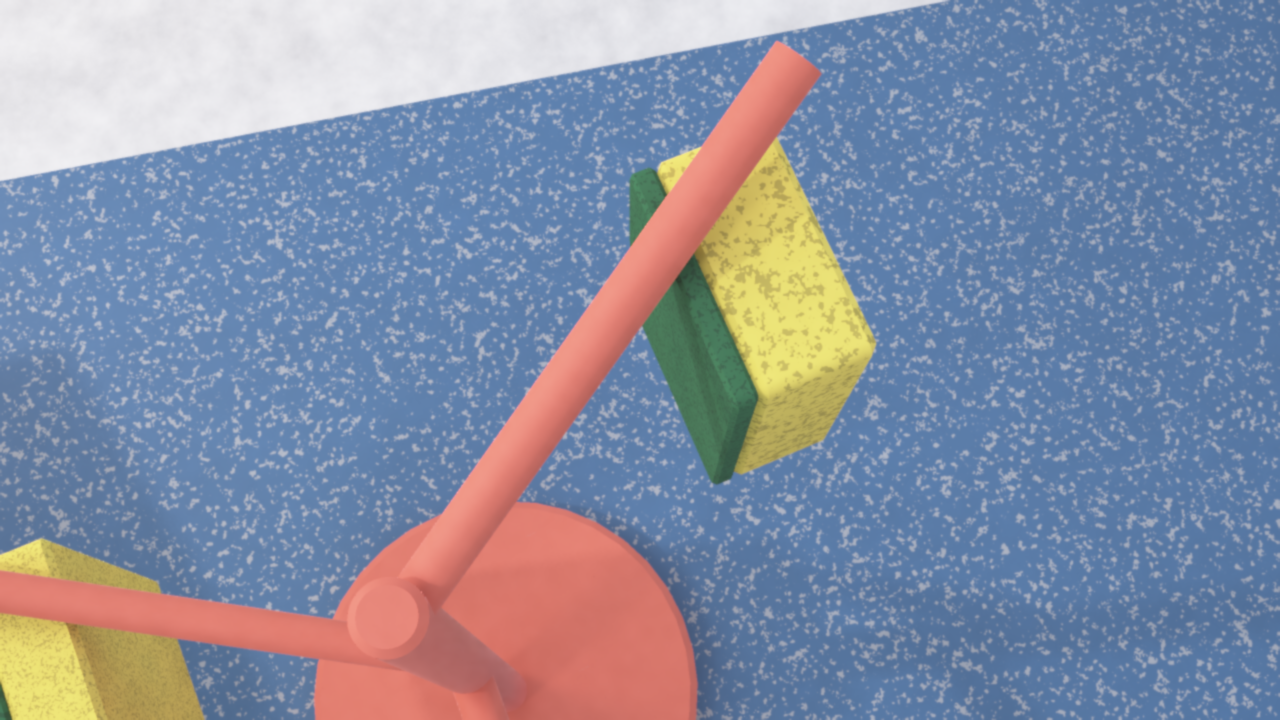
[request] Depth of the sponge at pixel column 754, row 321 from the viewer (cm)?
[reply] 31.5
[request] From where the camera sits, does the spot at column 430, row 110 lie nearer than the spot at column 547, row 418? Yes or no?
[reply] No.
[request] Which is closest to the camera between the spot at column 19, row 585 and the spot at column 648, row 617?
[reply] spot at column 19, row 585
[request] Is the spot at column 746, row 294 less than 20 cm away from where the picture was taken? Yes or no?
[reply] No.
[request] The spot at column 508, row 655 — depth (cm)?
[reply] 60.3
